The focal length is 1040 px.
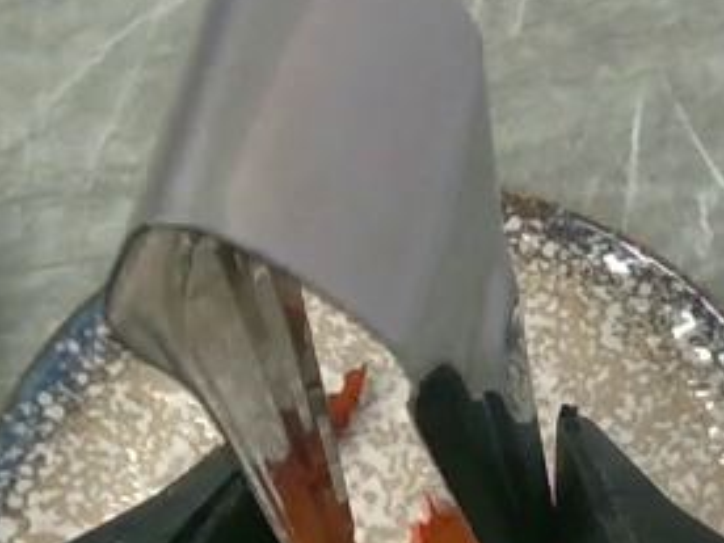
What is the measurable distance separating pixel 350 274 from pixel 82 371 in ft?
0.862

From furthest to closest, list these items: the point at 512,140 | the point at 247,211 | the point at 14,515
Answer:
the point at 512,140 > the point at 14,515 > the point at 247,211

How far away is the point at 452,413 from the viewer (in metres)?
0.108

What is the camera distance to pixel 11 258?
370mm

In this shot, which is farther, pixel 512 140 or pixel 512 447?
pixel 512 140

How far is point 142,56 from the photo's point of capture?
0.395m

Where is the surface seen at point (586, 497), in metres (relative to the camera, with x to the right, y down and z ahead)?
(0.024, 0.024, 0.109)

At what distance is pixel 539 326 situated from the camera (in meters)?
0.339

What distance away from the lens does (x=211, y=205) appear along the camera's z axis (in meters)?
0.084

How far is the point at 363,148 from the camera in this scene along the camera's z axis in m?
0.094

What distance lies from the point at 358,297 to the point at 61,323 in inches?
11.32

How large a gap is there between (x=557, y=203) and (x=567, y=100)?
42 mm

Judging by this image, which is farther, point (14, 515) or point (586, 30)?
point (586, 30)

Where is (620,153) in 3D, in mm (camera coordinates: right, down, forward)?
(94, -43, 370)

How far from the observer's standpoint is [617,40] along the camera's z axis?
1.269 ft

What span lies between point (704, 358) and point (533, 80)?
12.3cm

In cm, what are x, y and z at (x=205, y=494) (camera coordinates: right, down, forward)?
(-1.7, 2.4, 11.2)

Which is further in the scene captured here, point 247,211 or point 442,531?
point 442,531

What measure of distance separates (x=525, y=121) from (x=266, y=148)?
11.83 inches

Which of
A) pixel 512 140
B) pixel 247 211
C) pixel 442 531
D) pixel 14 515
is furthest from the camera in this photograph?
pixel 512 140

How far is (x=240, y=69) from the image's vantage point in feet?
0.289

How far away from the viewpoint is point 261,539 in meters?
0.122

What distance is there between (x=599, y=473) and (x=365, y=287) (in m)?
0.041
